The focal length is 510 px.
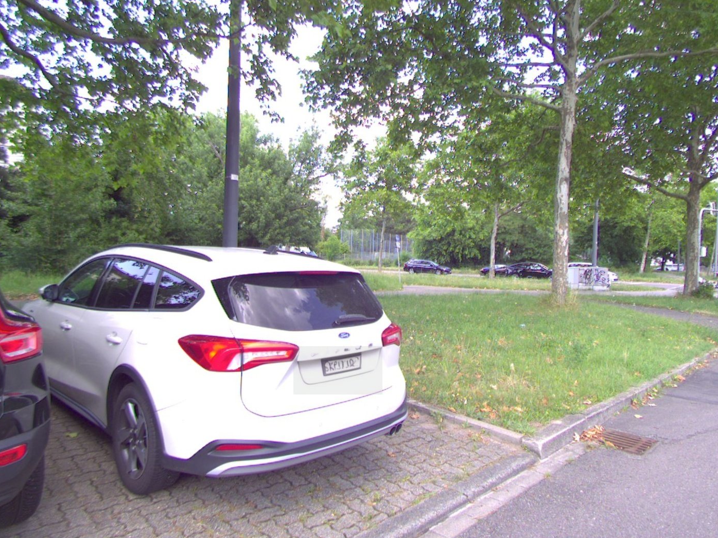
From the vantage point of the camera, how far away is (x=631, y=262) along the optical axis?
215 feet

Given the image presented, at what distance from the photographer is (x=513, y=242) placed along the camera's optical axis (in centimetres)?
6648

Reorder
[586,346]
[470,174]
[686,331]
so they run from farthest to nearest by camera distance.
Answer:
[470,174], [686,331], [586,346]

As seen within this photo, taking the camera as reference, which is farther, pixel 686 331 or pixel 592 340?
pixel 686 331

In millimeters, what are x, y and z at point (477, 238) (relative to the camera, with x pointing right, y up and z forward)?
(14751, 3662, 64199)

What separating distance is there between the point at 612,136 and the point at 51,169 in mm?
20433

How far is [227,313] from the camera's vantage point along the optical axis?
286 cm

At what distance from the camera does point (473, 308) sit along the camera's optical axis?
12.5m

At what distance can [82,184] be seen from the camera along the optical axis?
19.9 meters

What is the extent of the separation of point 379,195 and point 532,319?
99.4ft

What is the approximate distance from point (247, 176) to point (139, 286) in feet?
74.7

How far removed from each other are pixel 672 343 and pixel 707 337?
171 cm

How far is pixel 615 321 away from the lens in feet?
34.9

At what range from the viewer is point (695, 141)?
830 inches

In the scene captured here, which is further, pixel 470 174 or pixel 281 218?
pixel 281 218

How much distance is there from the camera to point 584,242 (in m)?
70.2

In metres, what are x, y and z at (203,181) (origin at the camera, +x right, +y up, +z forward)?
(-8.29, 4.46, 26.87)

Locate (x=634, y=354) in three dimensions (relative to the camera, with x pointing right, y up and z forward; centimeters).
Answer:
(390, -116, 730)

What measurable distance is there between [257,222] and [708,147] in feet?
63.6

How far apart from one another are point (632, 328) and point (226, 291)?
9.28m

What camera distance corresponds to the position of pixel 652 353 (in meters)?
7.44

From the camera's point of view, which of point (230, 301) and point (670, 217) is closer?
point (230, 301)

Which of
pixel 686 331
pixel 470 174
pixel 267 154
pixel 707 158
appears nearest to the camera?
pixel 686 331
